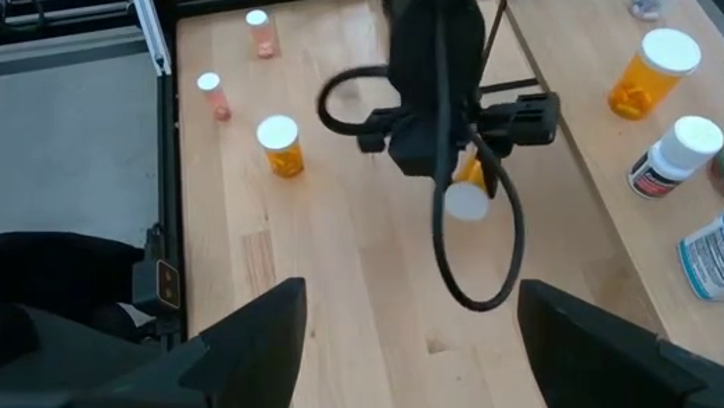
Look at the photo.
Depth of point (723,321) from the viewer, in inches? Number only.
12
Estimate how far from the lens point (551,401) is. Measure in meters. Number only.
0.09
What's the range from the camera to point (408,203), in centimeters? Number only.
53
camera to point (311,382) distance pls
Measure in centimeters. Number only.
44
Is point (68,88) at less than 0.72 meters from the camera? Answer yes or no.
No.
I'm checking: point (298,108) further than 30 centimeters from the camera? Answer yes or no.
Yes.
